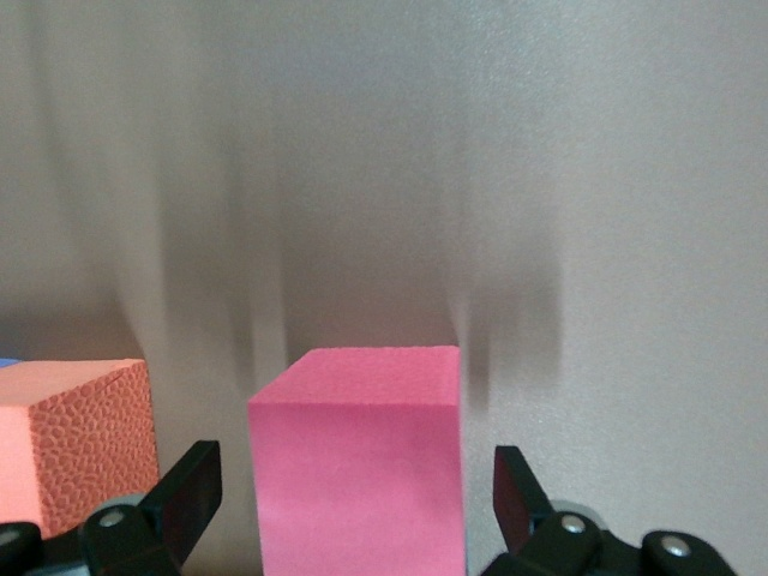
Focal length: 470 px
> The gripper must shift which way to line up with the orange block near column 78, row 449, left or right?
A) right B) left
B) left
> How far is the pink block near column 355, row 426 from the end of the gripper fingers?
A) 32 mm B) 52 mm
B) 52 mm
